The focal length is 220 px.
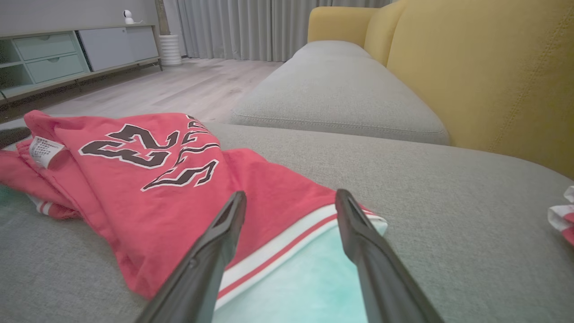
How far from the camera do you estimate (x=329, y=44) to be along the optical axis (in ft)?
5.90

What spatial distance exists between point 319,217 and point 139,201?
0.14 metres

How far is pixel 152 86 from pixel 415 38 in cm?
213.4

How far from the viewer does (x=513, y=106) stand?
15.38 inches

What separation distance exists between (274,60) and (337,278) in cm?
369.6

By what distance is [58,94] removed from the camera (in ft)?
5.92

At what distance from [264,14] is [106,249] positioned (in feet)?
12.09

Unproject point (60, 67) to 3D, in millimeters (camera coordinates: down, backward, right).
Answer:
(-847, -1577, -1707)

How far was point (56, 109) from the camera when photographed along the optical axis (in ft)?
5.00

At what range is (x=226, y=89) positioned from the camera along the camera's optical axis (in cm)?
198.1

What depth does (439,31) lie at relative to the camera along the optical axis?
66.5 cm

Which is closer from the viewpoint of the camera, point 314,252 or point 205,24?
point 314,252

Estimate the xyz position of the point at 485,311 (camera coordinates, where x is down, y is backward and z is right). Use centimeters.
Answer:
(8.4, -13.4, 12.6)

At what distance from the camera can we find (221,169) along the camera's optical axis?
0.19m

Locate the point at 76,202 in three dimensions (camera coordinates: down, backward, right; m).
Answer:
(0.018, -0.175, -0.172)

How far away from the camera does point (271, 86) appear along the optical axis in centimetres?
65.3

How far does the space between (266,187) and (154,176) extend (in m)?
0.11

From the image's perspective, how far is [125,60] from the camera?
2.11 m

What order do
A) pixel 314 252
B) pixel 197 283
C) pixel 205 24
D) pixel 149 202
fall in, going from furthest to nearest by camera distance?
pixel 205 24
pixel 149 202
pixel 314 252
pixel 197 283

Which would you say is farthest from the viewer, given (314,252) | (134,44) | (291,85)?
(134,44)

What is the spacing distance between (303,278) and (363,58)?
1371 millimetres

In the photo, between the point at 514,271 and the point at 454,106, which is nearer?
the point at 514,271

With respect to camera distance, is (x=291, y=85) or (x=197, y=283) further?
(x=291, y=85)
